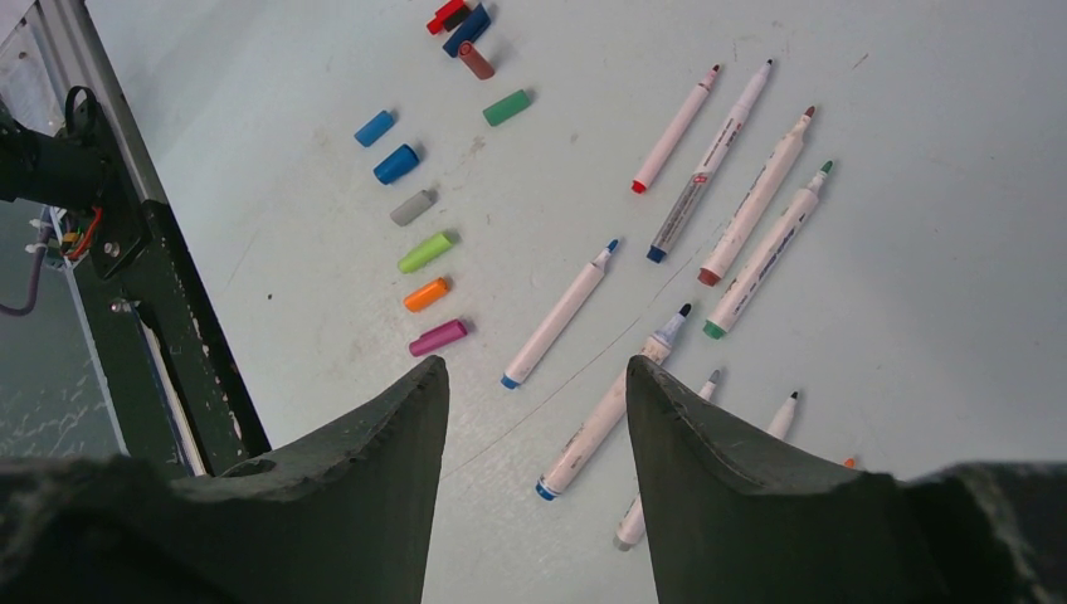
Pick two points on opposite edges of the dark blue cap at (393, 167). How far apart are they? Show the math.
Physical size ≈ 3.3 cm
Opposite edges: (379, 179), (414, 151)
Size in the image = √((414 - 379)² + (179 - 151)²) = 45 px
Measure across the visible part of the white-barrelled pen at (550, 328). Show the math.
Physical size ≈ 11.2 cm
Opposite edges: (506, 386), (617, 240)
Size in the image = √((617 - 506)² + (386 - 240)²) = 183 px
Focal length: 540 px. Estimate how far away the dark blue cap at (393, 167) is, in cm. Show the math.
Distance from the camera = focal length · physical size / size in the image = 540 · 3.3 / 45 = 39.6 cm
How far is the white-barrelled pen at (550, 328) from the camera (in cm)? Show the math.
Distance from the camera = focal length · physical size / size in the image = 540 · 11.2 / 183 = 33.0 cm
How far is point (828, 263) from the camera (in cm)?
28.4
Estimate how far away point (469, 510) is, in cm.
34.3
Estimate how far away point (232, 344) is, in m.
0.44
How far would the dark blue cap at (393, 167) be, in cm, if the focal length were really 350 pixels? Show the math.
Distance from the camera = focal length · physical size / size in the image = 350 · 3.3 / 45 = 25.7 cm
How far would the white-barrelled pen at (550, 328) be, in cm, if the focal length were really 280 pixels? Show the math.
Distance from the camera = focal length · physical size / size in the image = 280 · 11.2 / 183 = 17.1 cm
